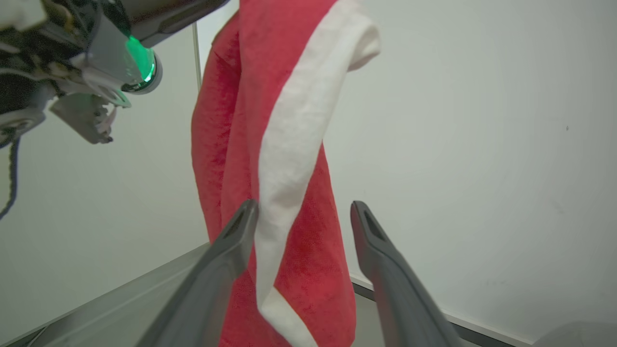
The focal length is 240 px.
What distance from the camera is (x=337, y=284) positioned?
138 millimetres

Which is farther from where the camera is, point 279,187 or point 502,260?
point 502,260

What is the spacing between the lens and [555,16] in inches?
15.52

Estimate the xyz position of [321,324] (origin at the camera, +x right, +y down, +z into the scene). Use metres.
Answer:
(0.009, 0.078, 0.137)

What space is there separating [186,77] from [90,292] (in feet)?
2.12

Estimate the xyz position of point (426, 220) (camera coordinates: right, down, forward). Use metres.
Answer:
(0.331, 0.075, 0.640)

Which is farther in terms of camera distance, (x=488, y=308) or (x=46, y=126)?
(x=488, y=308)

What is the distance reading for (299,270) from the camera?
0.438 feet

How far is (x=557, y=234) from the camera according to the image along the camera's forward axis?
0.48m

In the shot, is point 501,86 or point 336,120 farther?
point 336,120

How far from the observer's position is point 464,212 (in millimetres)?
580

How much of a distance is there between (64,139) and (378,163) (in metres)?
0.77

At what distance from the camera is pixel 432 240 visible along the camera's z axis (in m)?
0.65

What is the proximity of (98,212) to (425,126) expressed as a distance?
2.861 feet

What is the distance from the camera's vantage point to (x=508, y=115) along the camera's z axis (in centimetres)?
48.1

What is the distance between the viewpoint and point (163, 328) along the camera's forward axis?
5.4 centimetres

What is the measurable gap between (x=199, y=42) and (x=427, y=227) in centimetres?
85.1

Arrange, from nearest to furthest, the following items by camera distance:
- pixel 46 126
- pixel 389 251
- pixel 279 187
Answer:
pixel 389 251 < pixel 279 187 < pixel 46 126

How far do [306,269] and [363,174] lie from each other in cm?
61.6

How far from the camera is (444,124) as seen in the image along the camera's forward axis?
557mm

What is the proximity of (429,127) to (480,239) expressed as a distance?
310 millimetres

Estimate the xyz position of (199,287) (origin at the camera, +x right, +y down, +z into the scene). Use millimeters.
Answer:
(-30, 27, 65)

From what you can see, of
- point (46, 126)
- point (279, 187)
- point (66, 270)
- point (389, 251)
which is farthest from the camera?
point (66, 270)
